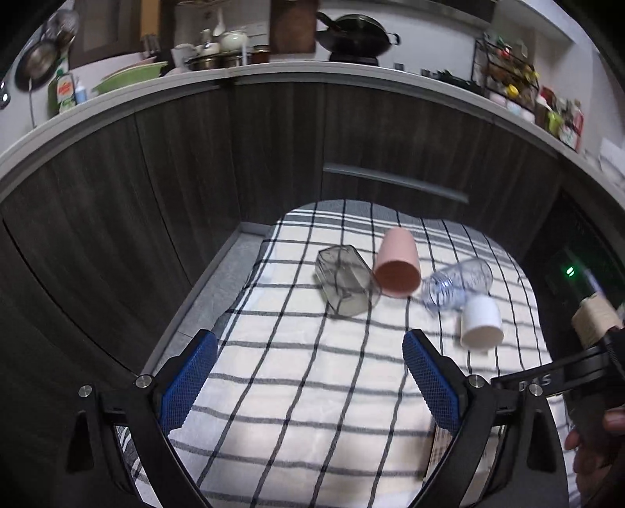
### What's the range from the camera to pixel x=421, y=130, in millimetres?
665mm

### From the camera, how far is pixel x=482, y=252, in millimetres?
450mm

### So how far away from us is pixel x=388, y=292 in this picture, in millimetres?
361mm

